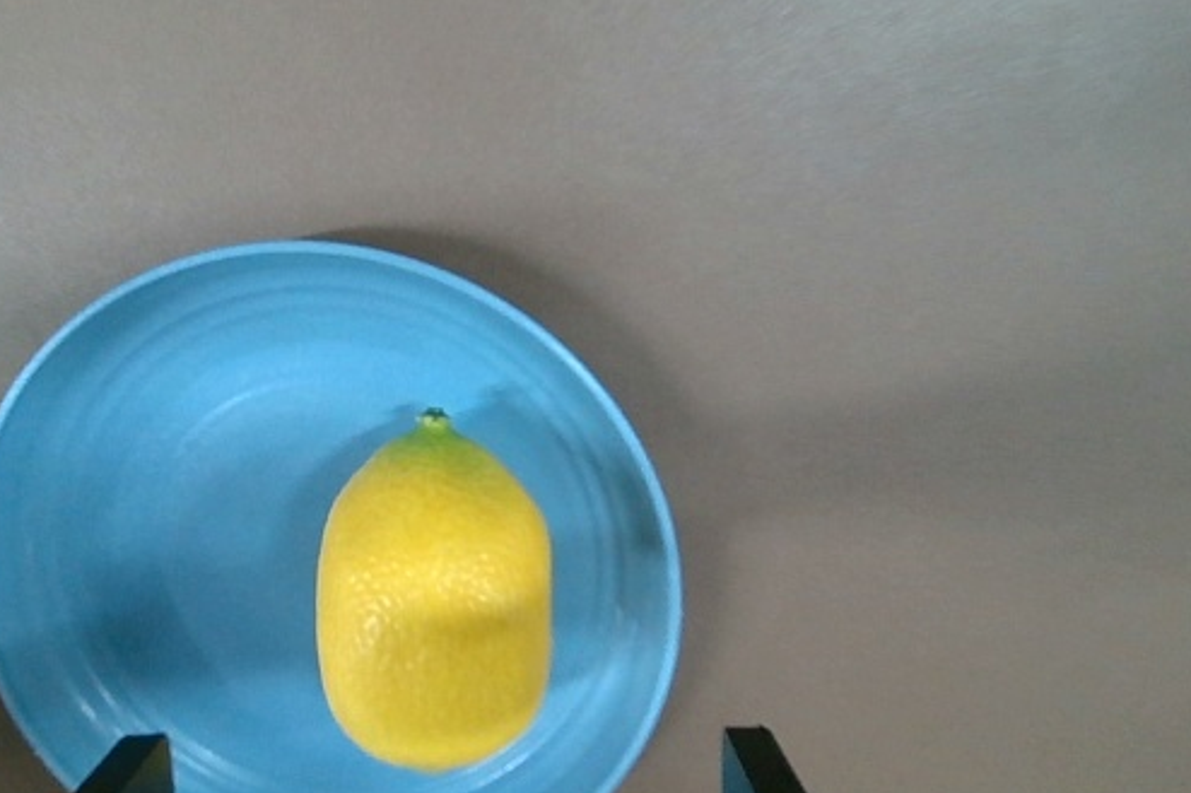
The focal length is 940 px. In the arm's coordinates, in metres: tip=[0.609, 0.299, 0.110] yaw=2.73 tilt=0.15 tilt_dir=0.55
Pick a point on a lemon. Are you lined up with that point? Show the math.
Lemon: pixel (435, 555)
Where the gripper would land: (482, 607)
Gap right in the image ~ -0.011 m
Gap up in the image ~ 0.011 m
Image right, in the arm's axes = (cos(yaw), sin(yaw)) = (cos(2.73), sin(2.73)) = (-0.916, 0.400)
Image up, in the arm's axes = (-sin(yaw), cos(yaw)) = (-0.400, -0.916)
Move = gap right * image right + gap up * image up = -0.011 * (-0.916, 0.400) + 0.011 * (-0.400, -0.916) = (0.006, -0.014) m
Target = tip + move = (0.609, 0.299) + (0.006, -0.014) = (0.615, 0.285) m
Length of the move = sqrt(0.006**2 + (-0.014)**2) = 0.015 m
Lined up (within 0.02 m)? 0.015 < 0.02, so yes
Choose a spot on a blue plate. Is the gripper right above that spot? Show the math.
Blue plate: pixel (177, 442)
Where the gripper would land: (482, 607)
Gap right in the image ~ -0.092 m
Gap up in the image ~ 0.024 m
Image right, in the arm's axes = (cos(yaw), sin(yaw)) = (cos(2.73), sin(2.73)) = (-0.916, 0.400)
Image up, in the arm's axes = (-sin(yaw), cos(yaw)) = (-0.400, -0.916)
Move = gap right * image right + gap up * image up = -0.092 * (-0.916, 0.400) + 0.024 * (-0.400, -0.916) = (0.075, -0.059) m
Target = tip + move = (0.609, 0.299) + (0.075, -0.059) = (0.684, 0.240) m
Length of the move = sqrt(0.075**2 + (-0.059)**2) = 0.095 m
Lined up (within 0.02 m)? 0.095 >= 0.02, so no
